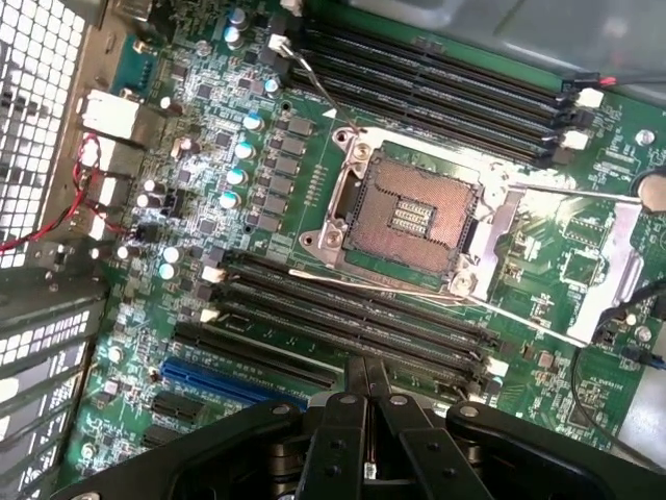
(1) Say the depth of the spot at (154, 335). Tell me briefly.
Solution: Roughly 22.4 cm.
(2) Under 10 cm from the camera, the spot at (291, 284)? Write 1 for yes and 0 for no.
Solution: 0
(3) Camera-to-spot at (401, 175) range? Answer in a sentence.
Solution: Its depth is about 20.9 cm.
